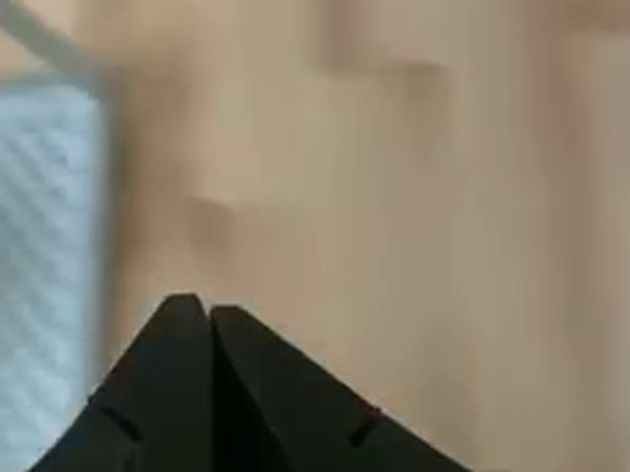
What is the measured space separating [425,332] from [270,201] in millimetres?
70

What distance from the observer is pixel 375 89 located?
0.313 metres

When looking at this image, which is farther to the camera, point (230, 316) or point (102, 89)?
point (102, 89)

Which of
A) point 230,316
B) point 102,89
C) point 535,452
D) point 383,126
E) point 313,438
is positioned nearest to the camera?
point 313,438

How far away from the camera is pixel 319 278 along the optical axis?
302 millimetres

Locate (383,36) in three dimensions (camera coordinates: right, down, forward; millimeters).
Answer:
(23, -72, 316)

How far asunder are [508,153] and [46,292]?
0.175 meters

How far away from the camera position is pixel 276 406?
7.8 cm

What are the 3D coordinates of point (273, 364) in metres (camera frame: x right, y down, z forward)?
(-0.004, 0.013, 0.088)

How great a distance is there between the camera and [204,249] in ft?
1.035

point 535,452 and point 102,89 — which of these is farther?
point 102,89

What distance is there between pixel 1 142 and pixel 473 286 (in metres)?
0.198

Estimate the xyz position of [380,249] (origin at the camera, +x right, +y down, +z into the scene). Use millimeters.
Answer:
(20, 4, 299)

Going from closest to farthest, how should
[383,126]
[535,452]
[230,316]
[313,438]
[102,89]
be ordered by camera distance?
[313,438]
[230,316]
[535,452]
[383,126]
[102,89]

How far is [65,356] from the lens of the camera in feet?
1.041

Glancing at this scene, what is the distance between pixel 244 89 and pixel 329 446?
0.266 meters

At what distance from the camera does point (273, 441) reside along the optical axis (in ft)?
0.243

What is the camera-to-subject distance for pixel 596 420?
0.272m

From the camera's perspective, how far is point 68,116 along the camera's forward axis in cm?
34.2

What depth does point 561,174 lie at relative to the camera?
290 mm

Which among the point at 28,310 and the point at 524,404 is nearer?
the point at 524,404

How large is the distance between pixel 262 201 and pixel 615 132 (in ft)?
0.376

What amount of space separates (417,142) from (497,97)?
2.9cm
